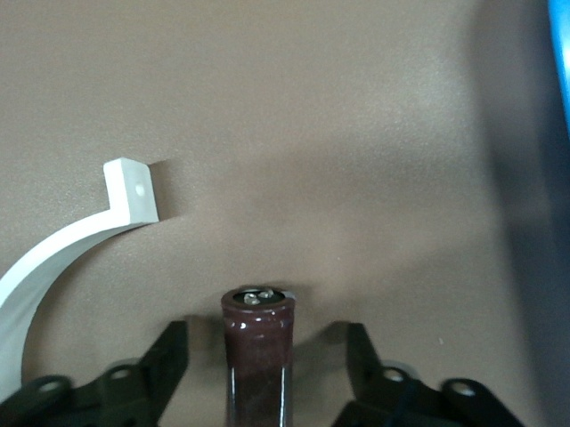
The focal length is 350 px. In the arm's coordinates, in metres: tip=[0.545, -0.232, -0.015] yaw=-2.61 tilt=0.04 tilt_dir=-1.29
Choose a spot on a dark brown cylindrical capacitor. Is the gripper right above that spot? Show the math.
Dark brown cylindrical capacitor: pixel (258, 315)
Where the gripper would land: (266, 347)
Gap right in the picture ≈ 0.000 m
Gap up in the picture ≈ 0.027 m
Picture right, in the arm's axes = (cos(yaw), sin(yaw)) = (cos(-2.61), sin(-2.61)) = (-0.862, -0.507)
Picture up, in the arm's axes = (-sin(yaw), cos(yaw)) = (0.507, -0.862)
Move = gap right * picture right + gap up * picture up = 0.000 * (-0.862, -0.507) + 0.027 * (0.507, -0.862) = (0.014, -0.023) m
New position = tip + move = (0.545, -0.232) + (0.014, -0.023) = (0.559, -0.255) m
Length of the move = sqrt(0.014^2 + (-0.023)^2) = 0.027 m
Lined up (within 0.02 m)? 0.027 >= 0.02, so no
